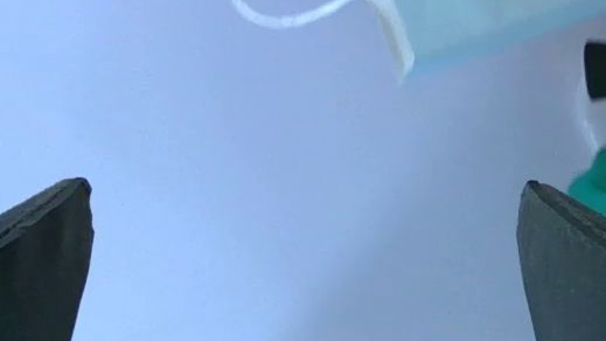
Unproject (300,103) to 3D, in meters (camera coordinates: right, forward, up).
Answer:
(-0.002, 0.676, 0.061)

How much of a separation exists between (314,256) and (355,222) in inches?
1.91

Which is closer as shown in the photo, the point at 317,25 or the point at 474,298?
the point at 317,25

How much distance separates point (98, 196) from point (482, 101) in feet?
1.170

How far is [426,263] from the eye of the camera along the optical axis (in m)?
0.701

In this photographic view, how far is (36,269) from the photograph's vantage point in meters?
0.118

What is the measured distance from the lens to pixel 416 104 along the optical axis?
676 millimetres

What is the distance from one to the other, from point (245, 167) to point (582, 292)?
0.579 metres

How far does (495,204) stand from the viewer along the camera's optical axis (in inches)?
27.22

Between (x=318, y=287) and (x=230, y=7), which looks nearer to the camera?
(x=230, y=7)

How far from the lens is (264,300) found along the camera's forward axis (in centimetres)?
70.8

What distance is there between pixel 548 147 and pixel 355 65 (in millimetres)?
189

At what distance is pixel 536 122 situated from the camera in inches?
26.69

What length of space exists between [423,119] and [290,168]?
5.01 inches

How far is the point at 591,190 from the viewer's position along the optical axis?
47.3 centimetres

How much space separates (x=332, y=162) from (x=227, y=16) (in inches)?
6.31

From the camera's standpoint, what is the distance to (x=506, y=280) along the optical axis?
2.308ft

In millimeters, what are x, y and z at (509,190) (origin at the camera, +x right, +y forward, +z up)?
(187, 689, -18)

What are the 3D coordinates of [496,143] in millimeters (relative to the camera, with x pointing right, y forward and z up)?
(175, 682, 26)

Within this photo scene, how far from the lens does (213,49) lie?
2.191 ft
